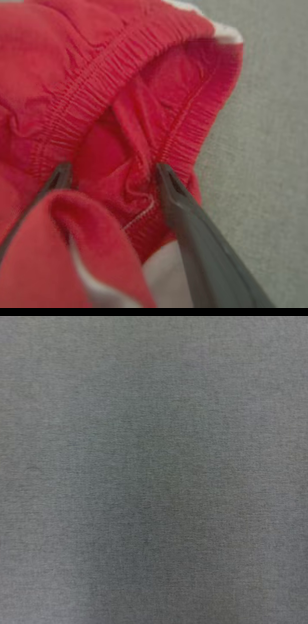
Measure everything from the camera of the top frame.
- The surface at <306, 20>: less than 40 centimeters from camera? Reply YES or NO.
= YES
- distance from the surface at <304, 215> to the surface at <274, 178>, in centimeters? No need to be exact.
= 2
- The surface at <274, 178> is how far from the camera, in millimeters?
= 113
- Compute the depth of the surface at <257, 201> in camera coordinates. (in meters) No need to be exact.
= 0.11
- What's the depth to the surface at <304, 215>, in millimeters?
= 111
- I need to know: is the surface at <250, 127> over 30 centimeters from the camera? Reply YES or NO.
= NO
